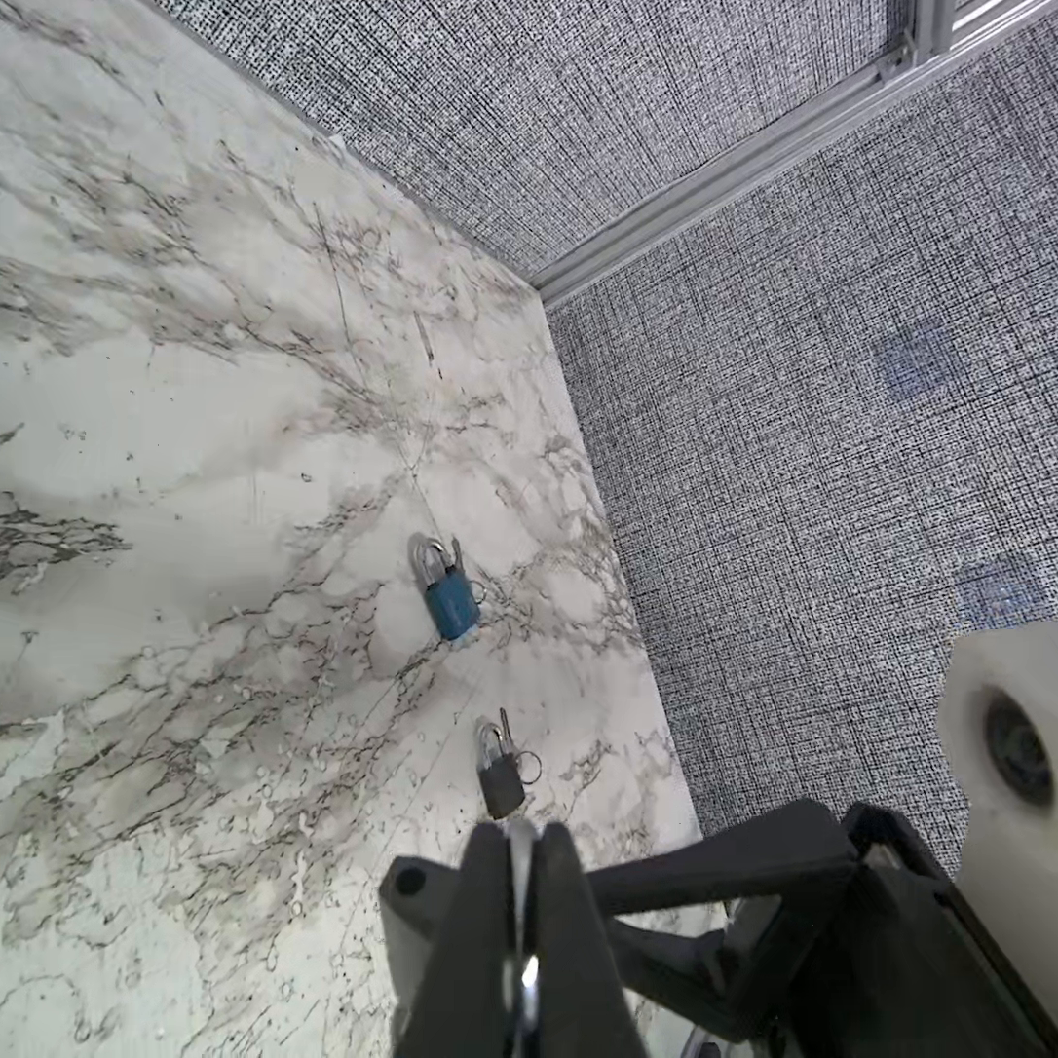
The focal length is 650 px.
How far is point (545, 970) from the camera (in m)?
0.066
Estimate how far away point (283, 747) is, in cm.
30.1
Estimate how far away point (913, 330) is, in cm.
68.1
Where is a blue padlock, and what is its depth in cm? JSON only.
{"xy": [437, 573], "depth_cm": 44.4}
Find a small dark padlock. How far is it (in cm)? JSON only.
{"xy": [502, 787], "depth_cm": 41.3}
